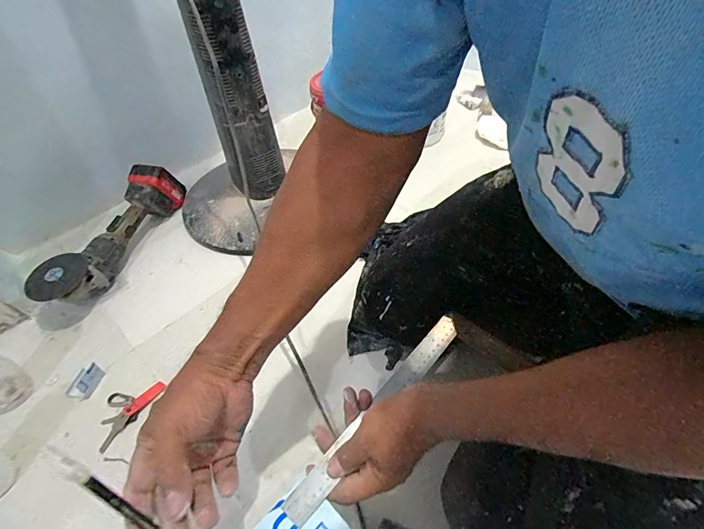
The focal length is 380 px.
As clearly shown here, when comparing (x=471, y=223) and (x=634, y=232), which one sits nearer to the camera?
(x=634, y=232)

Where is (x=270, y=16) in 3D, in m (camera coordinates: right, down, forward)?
(-0.215, -0.656, 1.013)

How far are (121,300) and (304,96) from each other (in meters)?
0.82

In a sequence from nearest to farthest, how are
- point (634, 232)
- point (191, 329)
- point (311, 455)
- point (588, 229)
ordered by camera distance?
point (634, 232) → point (588, 229) → point (311, 455) → point (191, 329)

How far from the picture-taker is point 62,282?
0.67 metres

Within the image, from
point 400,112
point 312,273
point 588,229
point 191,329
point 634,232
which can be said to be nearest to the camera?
point 634,232

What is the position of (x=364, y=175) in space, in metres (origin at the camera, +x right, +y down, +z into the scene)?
(0.011, -0.079, 0.338)

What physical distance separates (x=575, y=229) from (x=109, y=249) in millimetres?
792

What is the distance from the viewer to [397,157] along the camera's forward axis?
0.34 meters

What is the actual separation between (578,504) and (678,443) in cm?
12.0

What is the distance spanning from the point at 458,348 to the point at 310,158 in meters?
0.29

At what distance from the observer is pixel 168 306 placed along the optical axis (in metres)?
0.72

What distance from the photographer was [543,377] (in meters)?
0.32

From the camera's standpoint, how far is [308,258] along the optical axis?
0.35m

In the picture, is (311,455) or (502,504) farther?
(311,455)

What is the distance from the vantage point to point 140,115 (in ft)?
3.26

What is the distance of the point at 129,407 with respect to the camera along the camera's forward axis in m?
0.58

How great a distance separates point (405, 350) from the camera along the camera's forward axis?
0.62m

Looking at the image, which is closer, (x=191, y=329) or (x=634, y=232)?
(x=634, y=232)

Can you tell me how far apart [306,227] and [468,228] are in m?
0.24

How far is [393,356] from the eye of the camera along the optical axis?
623 mm

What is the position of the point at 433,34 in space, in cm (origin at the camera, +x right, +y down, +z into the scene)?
(5.5, -15.4, 25.7)

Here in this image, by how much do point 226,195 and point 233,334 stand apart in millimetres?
593
